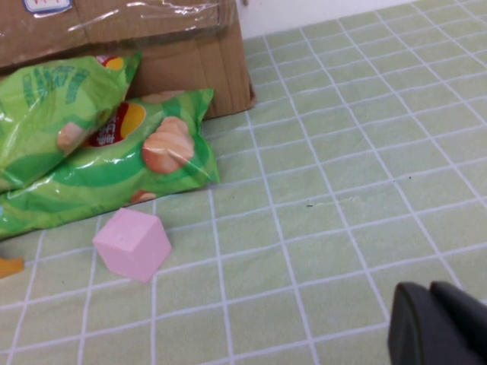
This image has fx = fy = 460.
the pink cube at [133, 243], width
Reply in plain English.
The pink cube at [133, 243] is roughly 0.049 m across.

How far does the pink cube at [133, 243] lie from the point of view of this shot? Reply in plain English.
From where the picture was taken, the pink cube at [133, 243] is about 0.312 m away.

